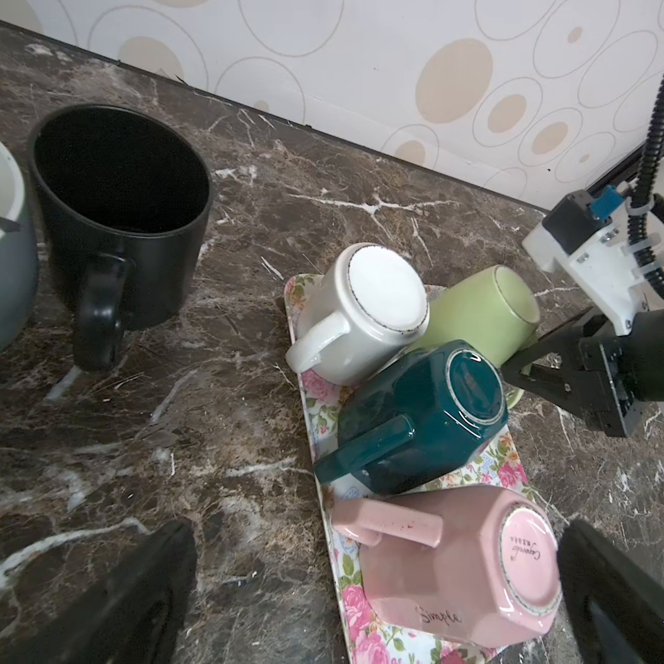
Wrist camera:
Q1. Moving the teal mug at <426, 413> toward the black mug at <119, 176>: is that a move to the left or to the right in this view?
A1. left

Q2. To bring the white mug at <363, 316> over to the black mug at <119, 176>, does the robot need to move it down or up in the image?
A2. up

Q3. Does a forward move of 1.8 inches take the gripper's fingertips past the teal mug at <426, 413>?
A3. no

Q4. camera fixed. does the pink mug at <459, 551> move left or right to get centred horizontally?
A4. left

Q5. For the black mug at <119, 176> to end up at the green mug at <485, 312>, does it shift right or left?
A5. right

